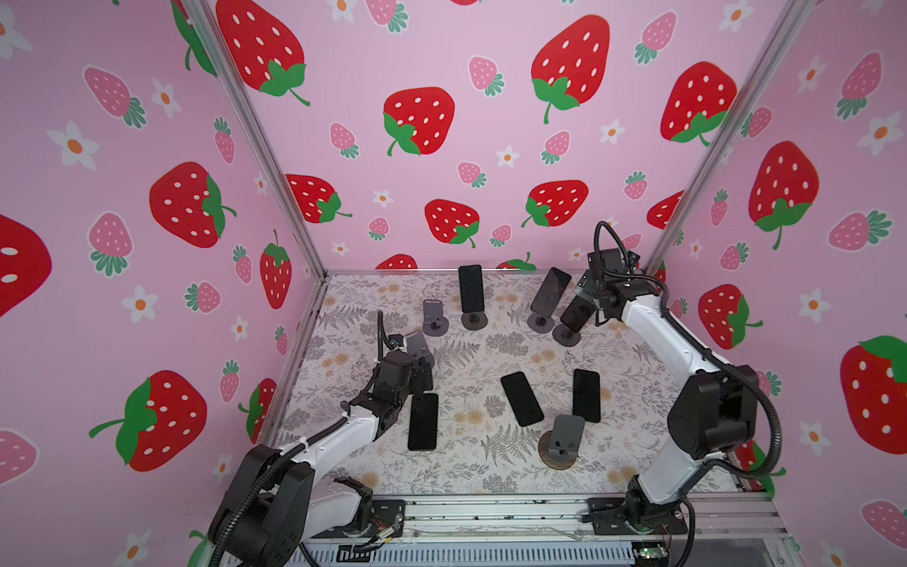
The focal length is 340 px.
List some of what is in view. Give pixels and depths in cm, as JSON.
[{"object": "black smartphone front stand", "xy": [526, 408], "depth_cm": 90.4}, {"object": "grey phone stand", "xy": [417, 341], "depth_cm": 95.1}, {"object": "black smartphone", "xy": [471, 279], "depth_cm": 101.6}, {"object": "dark grey stand", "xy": [473, 321], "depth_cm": 110.0}, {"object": "grey stand", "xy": [536, 322], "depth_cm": 110.0}, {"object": "grey stand wooden base", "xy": [559, 448], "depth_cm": 79.4}]
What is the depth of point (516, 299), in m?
1.162
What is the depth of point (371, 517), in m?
0.741
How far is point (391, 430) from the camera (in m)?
0.879
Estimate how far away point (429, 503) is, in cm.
78.6
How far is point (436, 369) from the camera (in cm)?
99.2
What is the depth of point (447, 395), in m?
0.941
